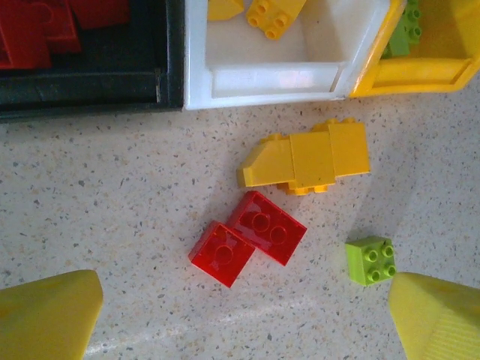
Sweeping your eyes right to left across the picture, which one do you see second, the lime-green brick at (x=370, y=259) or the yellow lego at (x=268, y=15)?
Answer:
The yellow lego.
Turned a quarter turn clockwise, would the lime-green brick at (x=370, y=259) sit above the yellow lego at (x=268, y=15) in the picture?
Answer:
No.
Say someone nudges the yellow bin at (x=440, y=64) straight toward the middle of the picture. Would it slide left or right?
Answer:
Left.
